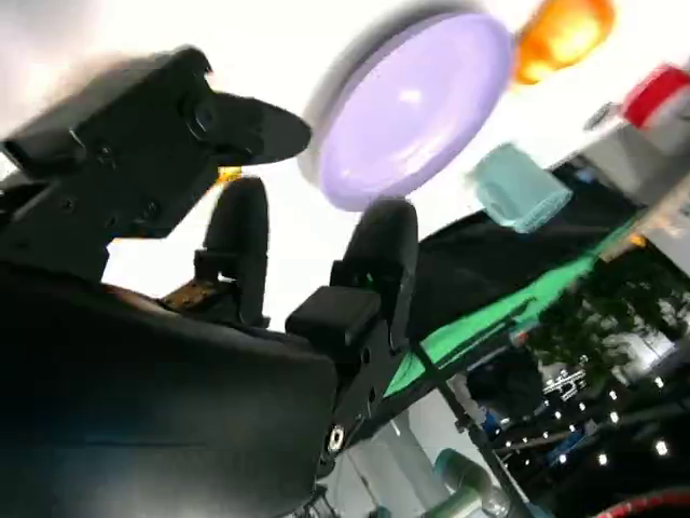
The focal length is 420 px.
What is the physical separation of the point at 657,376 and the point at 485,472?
134.81 inches

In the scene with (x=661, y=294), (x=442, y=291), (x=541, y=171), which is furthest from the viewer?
(x=661, y=294)

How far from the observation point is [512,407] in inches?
112.59

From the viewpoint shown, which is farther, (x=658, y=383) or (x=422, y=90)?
(x=658, y=383)

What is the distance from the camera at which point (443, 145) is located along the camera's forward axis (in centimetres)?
42.0

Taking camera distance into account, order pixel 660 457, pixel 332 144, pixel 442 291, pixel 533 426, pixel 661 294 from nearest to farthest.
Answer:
pixel 332 144
pixel 442 291
pixel 661 294
pixel 660 457
pixel 533 426

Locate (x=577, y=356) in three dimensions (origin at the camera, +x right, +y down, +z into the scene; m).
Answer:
(2.092, 0.846, 3.784)

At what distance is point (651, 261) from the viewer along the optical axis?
315.6 centimetres

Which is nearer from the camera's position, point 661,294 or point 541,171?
point 541,171

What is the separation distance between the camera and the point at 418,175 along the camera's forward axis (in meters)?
0.431

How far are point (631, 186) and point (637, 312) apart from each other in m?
1.951

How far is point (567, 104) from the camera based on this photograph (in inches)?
21.23

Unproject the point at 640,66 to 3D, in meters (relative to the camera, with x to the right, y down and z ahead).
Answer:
(0.406, -0.270, 0.574)

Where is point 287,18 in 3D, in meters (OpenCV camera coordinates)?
(-0.032, -0.137, 0.235)

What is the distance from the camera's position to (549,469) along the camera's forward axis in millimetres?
4465

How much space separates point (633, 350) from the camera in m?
3.669

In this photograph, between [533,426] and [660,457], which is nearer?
[660,457]

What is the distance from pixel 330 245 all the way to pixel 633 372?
4342mm

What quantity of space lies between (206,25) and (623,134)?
2.061m

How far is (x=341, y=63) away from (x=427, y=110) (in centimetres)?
12.2

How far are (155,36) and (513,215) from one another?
44.0 centimetres

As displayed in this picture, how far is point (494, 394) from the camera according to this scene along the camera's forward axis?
2947 millimetres

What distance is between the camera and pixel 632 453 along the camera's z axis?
12.994ft
